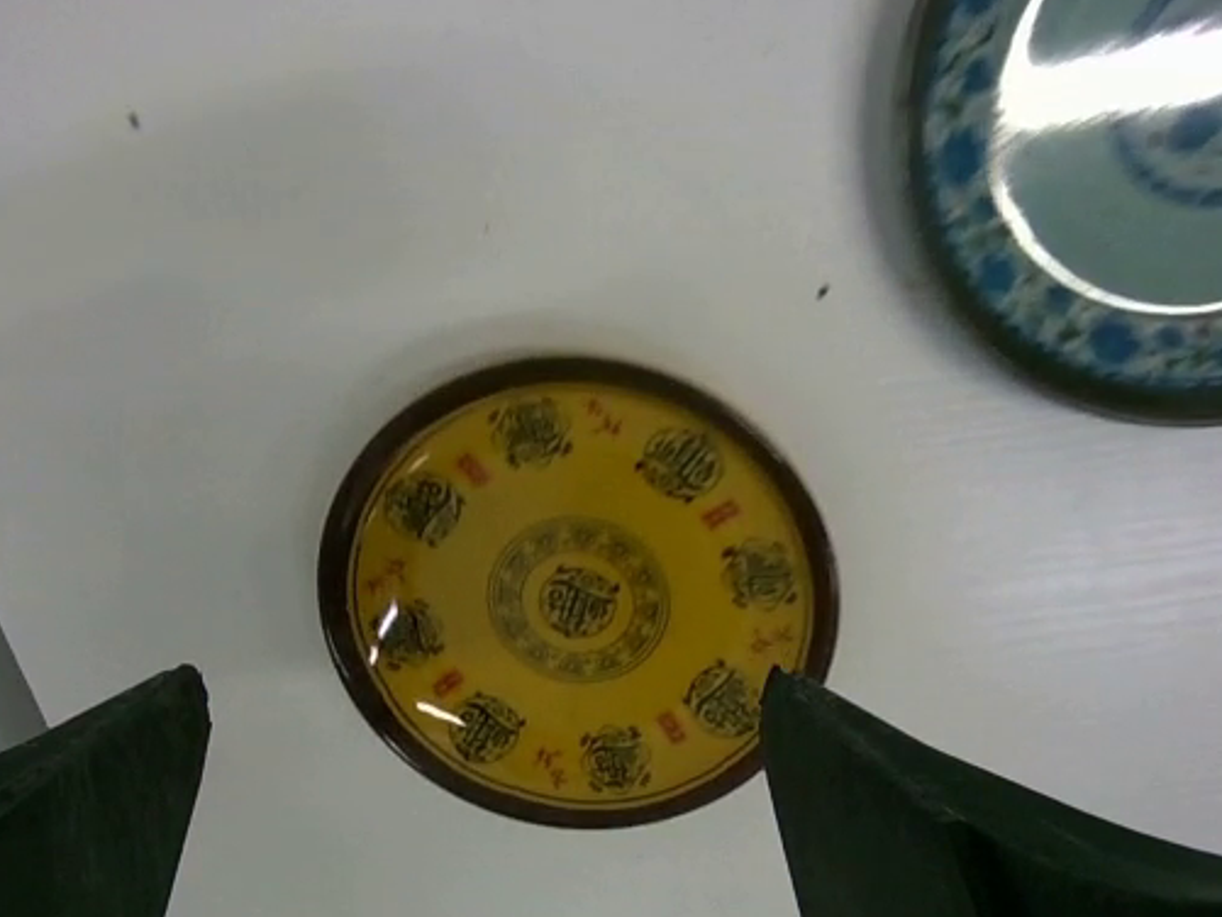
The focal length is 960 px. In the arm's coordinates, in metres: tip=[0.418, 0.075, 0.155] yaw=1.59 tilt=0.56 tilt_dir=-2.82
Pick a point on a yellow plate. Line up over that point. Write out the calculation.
Yellow plate: at (576, 564)
Spot straight below the gripper: (583, 482)
Offset right in the picture ~ -0.002 m
Offset up in the picture ~ -0.026 m
Picture right, in the arm's axes = (cos(yaw), sin(yaw)) = (cos(1.59), sin(1.59)) = (-0.019, 1.000)
Picture up, in the arm's axes = (-sin(yaw), cos(yaw)) = (-1.000, -0.019)
Move = offset right * picture right + offset up * picture up = -0.002 * (-0.019, 1.000) + (-0.026) * (-1.000, -0.019) = (0.026, -0.002) m
New position = tip + move = (0.418, 0.075) + (0.026, -0.002) = (0.444, 0.073) m
Length of the move = sqrt(0.026**2 + (-0.002)**2) = 0.026 m
Lined up already (within 0.02 m)? 0.026 >= 0.02, so no
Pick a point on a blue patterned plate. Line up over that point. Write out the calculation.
Blue patterned plate: at (1103, 130)
Spot straight below the gripper: (583, 482)
Offset right in the picture ~ 0.121 m
Offset up in the picture ~ 0.090 m
Picture right, in the arm's axes = (cos(yaw), sin(yaw)) = (cos(1.59), sin(1.59)) = (-0.019, 1.000)
Picture up, in the arm's axes = (-sin(yaw), cos(yaw)) = (-1.000, -0.019)
Move = offset right * picture right + offset up * picture up = 0.121 * (-0.019, 1.000) + 0.090 * (-1.000, -0.019) = (-0.092, 0.119) m
New position = tip + move = (0.418, 0.075) + (-0.092, 0.119) = (0.326, 0.194) m
Length of the move = sqrt((-0.092)**2 + 0.119**2) = 0.150 m
Lined up already (within 0.02 m)? 0.150 >= 0.02, so no
